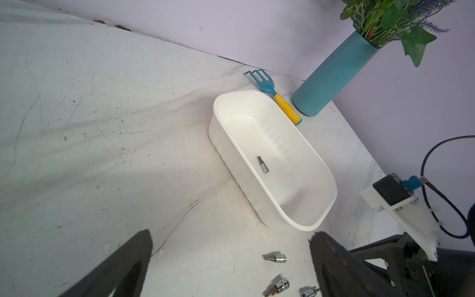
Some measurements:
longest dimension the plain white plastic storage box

24.5 cm or so.

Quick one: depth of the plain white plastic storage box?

Roughly 32.5 cm.

